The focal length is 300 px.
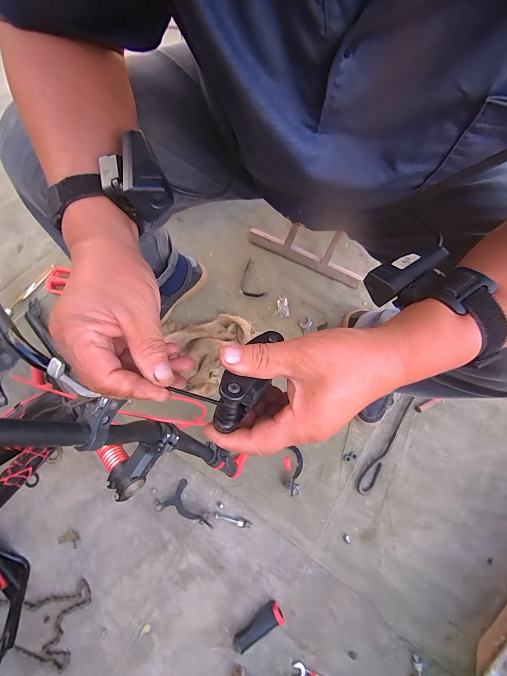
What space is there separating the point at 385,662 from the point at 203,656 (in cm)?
34.3

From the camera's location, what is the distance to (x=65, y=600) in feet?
1.897

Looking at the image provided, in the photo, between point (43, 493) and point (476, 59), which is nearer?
point (476, 59)

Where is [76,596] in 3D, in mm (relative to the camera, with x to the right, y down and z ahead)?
(-347, 506, 581)

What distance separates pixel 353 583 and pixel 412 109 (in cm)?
77.0

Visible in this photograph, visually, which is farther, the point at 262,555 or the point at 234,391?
the point at 262,555

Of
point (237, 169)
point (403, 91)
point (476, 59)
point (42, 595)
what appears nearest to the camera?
point (476, 59)

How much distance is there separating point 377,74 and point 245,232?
0.683 metres

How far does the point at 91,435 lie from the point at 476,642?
31.99 inches

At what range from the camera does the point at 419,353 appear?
209 mm

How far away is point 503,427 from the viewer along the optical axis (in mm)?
693

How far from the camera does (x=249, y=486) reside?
65.5 cm

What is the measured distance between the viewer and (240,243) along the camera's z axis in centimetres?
82.4

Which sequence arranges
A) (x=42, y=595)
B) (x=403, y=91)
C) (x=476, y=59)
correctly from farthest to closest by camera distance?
(x=42, y=595)
(x=403, y=91)
(x=476, y=59)

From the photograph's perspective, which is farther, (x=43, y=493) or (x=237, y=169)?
(x=43, y=493)

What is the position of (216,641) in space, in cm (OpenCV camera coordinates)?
(-7.1, 57.9, 56.7)

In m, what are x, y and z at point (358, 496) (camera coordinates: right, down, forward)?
(0.230, 0.346, 0.650)

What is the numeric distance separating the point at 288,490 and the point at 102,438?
0.476 meters

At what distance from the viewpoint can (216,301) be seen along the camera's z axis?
0.764 m

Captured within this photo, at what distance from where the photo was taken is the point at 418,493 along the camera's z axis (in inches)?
25.81

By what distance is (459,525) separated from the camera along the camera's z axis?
633 mm

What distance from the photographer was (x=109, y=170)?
22.5cm

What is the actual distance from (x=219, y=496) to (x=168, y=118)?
2.197 feet
